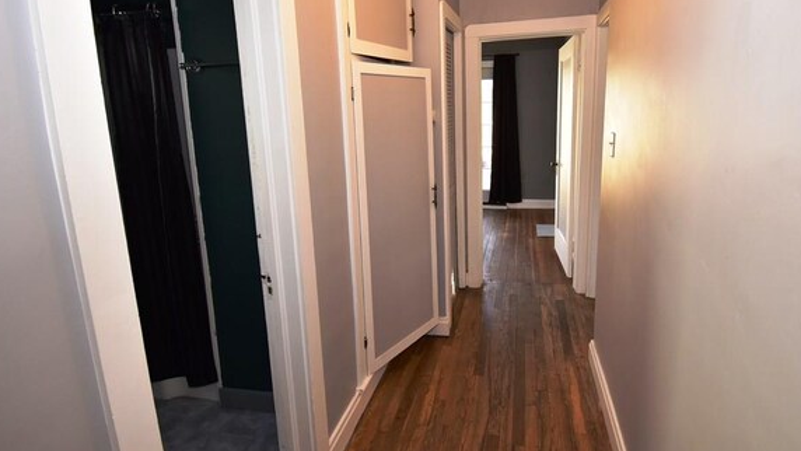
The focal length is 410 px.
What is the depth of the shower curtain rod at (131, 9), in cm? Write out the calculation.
Opposite edges: (95, 10), (162, 12)
Physical size ≈ 32.7 cm
Size in pixels = √((162 - 95)² + (12 - 10)²) = 67 px
Distance = focal length · physical size / size in pixels = 410 · 32.7 / 67 = 200.1 cm
